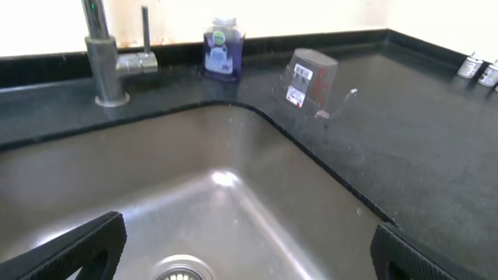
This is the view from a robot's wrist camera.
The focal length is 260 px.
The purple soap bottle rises 97 mm from the counter.
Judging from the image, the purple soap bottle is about 116 mm long.
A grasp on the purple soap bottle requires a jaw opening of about 73 mm.
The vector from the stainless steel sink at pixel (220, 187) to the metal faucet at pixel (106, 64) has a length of 296 mm.
